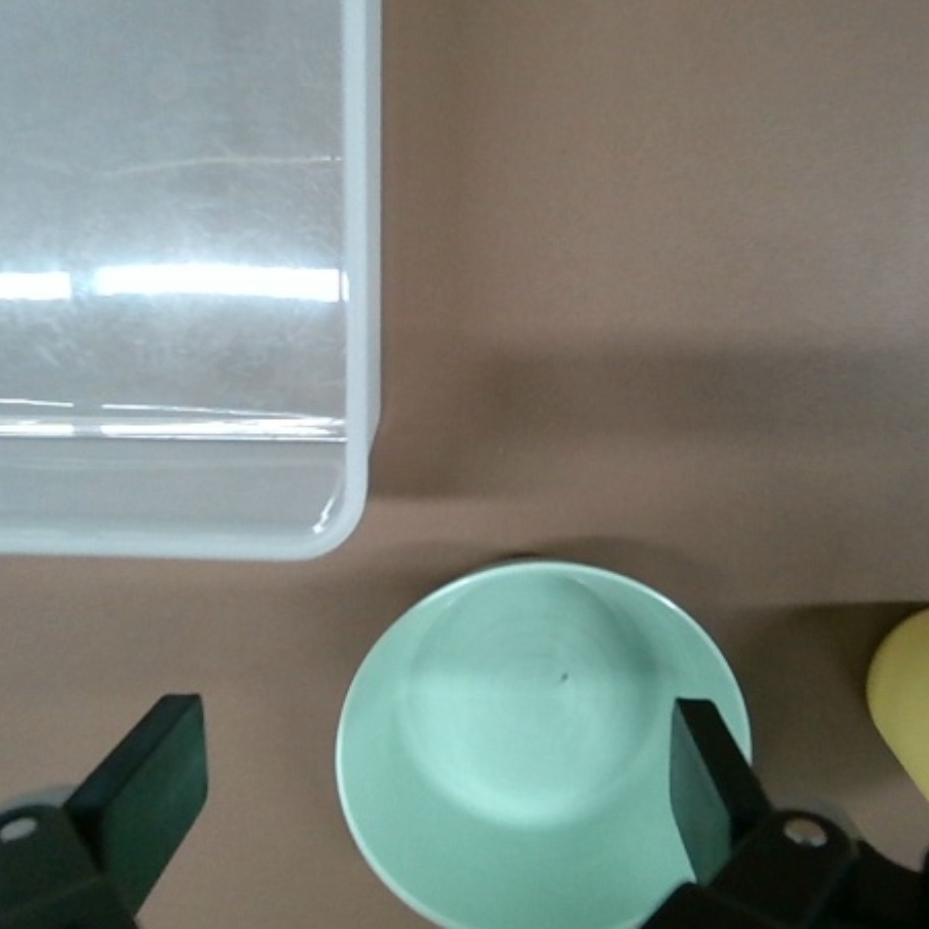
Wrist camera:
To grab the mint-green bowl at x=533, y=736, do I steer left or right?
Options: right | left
right
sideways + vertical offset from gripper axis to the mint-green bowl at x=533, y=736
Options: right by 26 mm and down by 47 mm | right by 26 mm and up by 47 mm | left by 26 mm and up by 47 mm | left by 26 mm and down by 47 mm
right by 26 mm and down by 47 mm
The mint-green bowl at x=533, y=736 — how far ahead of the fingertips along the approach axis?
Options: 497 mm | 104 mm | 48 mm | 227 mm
104 mm
